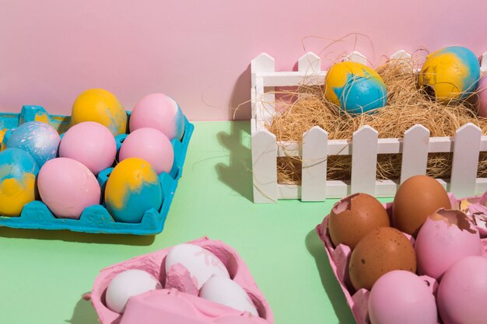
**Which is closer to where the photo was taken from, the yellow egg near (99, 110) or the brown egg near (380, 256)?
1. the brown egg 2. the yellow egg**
1

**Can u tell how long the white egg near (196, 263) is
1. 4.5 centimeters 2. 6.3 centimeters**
1

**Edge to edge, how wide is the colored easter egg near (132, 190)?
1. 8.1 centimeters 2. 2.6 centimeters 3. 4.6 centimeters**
3

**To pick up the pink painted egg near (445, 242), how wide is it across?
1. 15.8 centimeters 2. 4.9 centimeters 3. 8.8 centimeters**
2

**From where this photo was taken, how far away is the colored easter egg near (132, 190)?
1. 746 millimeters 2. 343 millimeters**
1

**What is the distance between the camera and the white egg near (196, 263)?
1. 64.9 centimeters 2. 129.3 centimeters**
1

